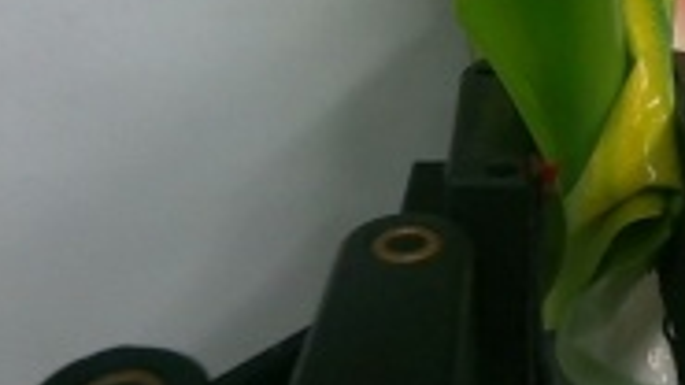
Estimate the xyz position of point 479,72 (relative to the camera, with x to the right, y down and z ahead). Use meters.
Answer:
(0.016, -0.014, 0.095)

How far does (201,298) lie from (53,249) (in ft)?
0.070

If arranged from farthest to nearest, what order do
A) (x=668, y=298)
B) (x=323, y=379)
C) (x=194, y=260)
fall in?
(x=194, y=260)
(x=668, y=298)
(x=323, y=379)

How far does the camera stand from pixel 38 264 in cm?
12.0

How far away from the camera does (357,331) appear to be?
6.4cm

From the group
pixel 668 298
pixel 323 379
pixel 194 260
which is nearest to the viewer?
pixel 323 379

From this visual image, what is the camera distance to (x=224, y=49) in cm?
12.8

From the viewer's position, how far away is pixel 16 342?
0.384ft

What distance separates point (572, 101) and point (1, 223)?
0.269 feet

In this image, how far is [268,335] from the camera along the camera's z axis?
11.4cm

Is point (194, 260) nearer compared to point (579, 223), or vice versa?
point (579, 223)

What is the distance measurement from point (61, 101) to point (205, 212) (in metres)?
0.028

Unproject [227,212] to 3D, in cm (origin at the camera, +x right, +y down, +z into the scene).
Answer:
(-1.5, 0.2, 12.0)

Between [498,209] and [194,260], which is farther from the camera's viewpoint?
[194,260]

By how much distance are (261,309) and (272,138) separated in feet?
0.081

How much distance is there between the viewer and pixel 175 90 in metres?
0.127

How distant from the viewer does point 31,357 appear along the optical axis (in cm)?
11.6

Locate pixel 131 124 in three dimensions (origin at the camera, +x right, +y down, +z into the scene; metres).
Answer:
(-0.030, -0.010, 0.126)

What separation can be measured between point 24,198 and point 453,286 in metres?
0.077

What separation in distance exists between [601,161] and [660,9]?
19 mm

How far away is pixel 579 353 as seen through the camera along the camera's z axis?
8.9 cm

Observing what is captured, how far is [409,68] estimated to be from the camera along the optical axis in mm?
125
